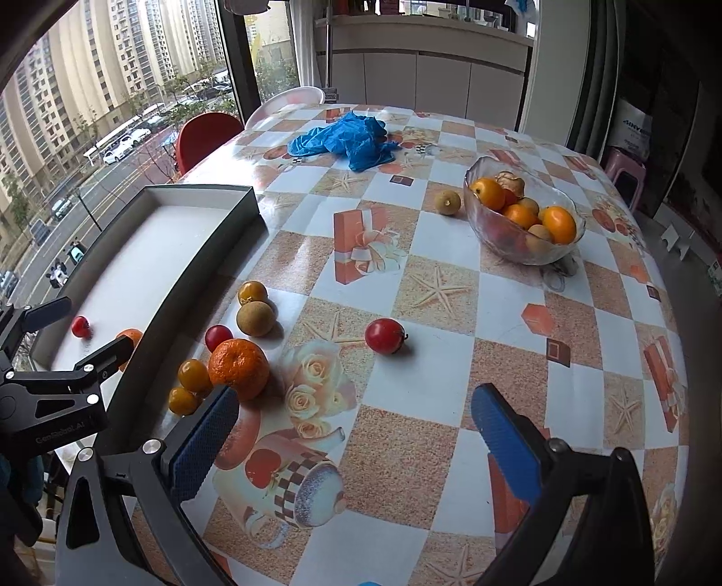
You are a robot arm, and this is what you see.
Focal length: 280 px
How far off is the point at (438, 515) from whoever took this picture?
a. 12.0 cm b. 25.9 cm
a
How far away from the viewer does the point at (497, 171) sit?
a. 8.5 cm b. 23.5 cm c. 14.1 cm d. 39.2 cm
b
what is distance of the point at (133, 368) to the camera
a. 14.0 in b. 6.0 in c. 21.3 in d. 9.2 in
b
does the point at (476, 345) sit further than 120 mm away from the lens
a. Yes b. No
a
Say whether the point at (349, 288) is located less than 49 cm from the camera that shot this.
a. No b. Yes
b
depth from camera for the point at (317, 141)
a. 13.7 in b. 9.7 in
a
